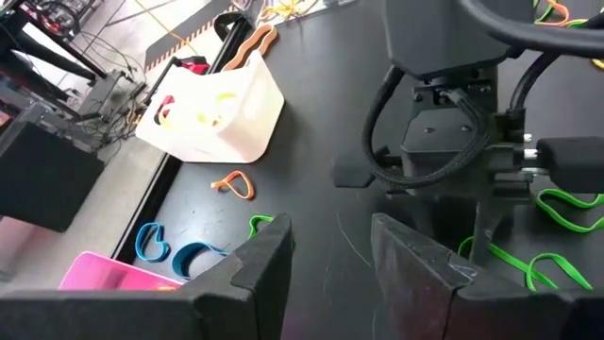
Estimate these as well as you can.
- In this wrist-cam shot, is the pink basket at (97, 273) on the left or the right side of the fingers?
- left
- How far should I advance the hand so its fingertips are level with the white basket at (210, 141)?
- 27.7 centimeters along the approach axis.
- Determine the left-right offset of the white basket at (210, 141) from the fingertips.
- Close to 12.9 centimeters left.
- Robot, how far forward along the tool axis is the pink basket at (97, 273) from your fingertips?
- Approximately 22.7 centimeters.
